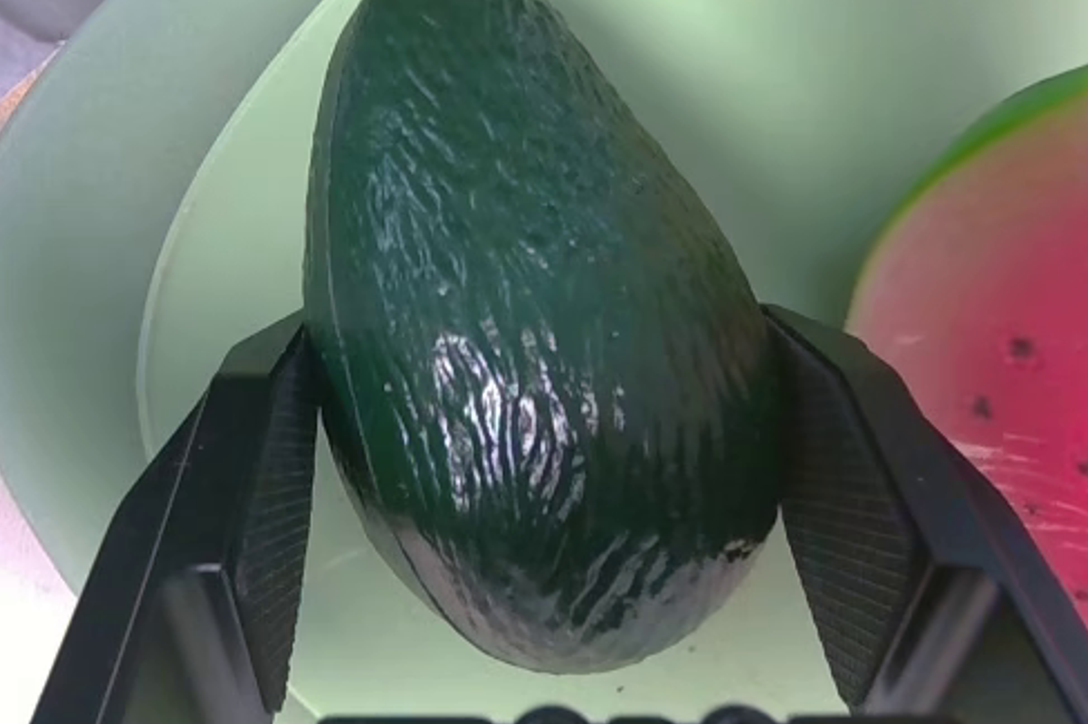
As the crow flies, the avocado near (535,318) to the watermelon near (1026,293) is 59 mm.
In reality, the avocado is 59 mm wide.
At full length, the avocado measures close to 98 mm.
